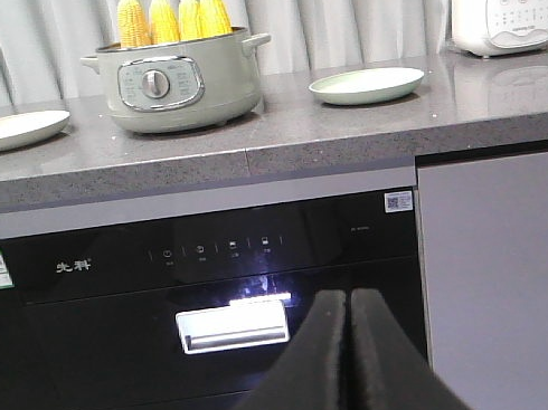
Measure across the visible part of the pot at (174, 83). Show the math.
Real size ≈ 23.4 cm
Edges: (104, 93), (257, 72)
Size in the image = sqrt((257 - 104)^2 + (93 - 72)^2) = 154 px
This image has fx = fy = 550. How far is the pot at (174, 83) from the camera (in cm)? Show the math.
Depth = focal length * real size / size in the image = 550 * 23.4 / 154 = 83.6 cm
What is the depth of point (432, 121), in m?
0.77
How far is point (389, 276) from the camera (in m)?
0.84
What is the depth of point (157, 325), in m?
0.86
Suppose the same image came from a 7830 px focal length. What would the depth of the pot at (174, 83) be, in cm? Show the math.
Depth = focal length * real size / size in the image = 7830 * 23.4 / 154 = 1189.8 cm
